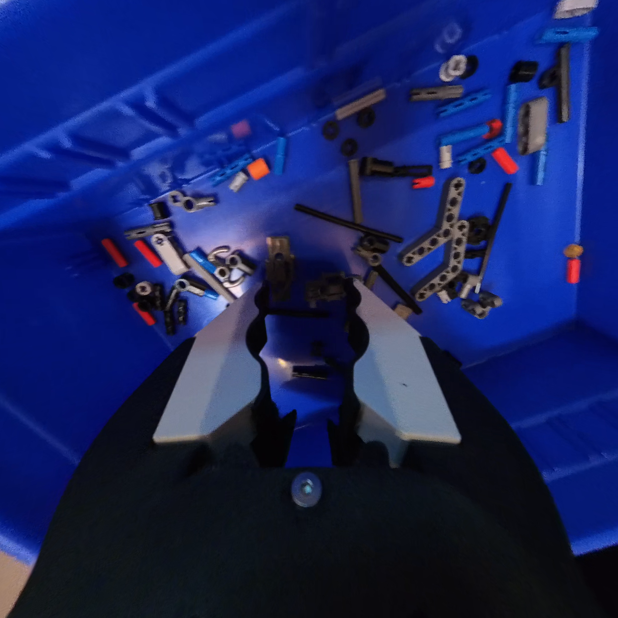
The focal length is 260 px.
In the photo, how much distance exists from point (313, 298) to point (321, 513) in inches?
4.52

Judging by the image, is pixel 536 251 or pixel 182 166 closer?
pixel 182 166

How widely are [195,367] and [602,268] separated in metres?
0.224

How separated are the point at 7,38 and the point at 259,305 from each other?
88mm

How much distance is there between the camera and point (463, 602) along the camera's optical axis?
0.037 metres

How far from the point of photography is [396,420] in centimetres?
6.5

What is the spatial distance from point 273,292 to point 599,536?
0.184 meters

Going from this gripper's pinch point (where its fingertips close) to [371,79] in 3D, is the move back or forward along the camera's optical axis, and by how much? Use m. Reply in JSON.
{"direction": "back", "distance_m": 0.046}

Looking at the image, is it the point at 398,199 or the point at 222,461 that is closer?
the point at 222,461

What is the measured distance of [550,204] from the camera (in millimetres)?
149

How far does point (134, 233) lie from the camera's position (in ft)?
0.443

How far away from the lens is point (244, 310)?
0.106 m

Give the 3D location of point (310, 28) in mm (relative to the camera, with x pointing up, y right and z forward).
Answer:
(67, 0, 62)

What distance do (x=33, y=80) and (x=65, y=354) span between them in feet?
0.340

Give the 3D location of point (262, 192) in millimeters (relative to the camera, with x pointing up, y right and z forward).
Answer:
(62, -24, 137)

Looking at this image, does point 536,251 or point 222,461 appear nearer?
point 222,461

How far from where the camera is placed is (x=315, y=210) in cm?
13.9

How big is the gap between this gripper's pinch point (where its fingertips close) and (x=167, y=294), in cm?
8.5

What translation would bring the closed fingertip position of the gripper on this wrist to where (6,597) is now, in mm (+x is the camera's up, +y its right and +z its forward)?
(-328, -328, 129)

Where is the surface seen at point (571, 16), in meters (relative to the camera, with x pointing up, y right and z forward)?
(0.129, 0.116, 0.114)

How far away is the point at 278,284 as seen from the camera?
15.2 centimetres

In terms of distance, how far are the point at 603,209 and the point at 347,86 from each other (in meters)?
0.153

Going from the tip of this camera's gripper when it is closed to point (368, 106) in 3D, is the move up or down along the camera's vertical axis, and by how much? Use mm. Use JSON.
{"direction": "up", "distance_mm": 80}

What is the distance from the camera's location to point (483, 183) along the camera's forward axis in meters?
0.142

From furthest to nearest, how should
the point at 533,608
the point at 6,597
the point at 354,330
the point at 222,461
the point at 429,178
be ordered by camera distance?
the point at 6,597
the point at 429,178
the point at 354,330
the point at 222,461
the point at 533,608

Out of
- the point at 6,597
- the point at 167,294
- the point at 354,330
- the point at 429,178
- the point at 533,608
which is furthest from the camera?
the point at 6,597

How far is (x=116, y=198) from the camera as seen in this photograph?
0.111 m
